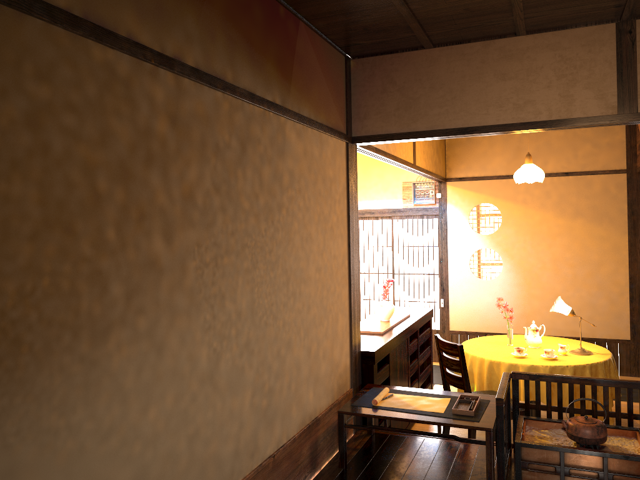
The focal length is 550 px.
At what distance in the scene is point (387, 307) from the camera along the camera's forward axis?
5.04 m

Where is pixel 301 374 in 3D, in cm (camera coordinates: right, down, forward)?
(-10, 83, 305)

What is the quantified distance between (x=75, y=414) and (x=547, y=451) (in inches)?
90.6

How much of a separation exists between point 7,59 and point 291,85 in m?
1.74

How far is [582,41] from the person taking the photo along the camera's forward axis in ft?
10.9

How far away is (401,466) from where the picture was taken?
3.27 m

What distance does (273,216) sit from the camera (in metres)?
2.78

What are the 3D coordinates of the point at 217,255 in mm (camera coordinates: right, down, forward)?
(-427, 133, 2299)

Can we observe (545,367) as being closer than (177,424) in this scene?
No

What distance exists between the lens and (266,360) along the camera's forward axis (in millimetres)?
2679

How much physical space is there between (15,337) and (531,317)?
264 inches

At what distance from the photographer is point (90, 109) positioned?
5.50 feet

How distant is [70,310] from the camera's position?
5.21 ft

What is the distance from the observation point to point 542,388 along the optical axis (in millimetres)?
4527

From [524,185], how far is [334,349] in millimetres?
4563

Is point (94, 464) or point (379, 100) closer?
point (94, 464)

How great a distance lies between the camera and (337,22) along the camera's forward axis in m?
3.22

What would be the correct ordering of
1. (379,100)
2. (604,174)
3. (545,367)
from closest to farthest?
1. (379,100)
2. (545,367)
3. (604,174)

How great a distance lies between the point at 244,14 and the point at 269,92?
386 mm

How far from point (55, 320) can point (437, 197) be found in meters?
6.41

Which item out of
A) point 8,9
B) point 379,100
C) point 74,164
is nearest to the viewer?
point 8,9

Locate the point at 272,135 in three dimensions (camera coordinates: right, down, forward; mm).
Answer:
(-237, -443, 2787)

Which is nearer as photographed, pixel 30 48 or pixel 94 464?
pixel 30 48
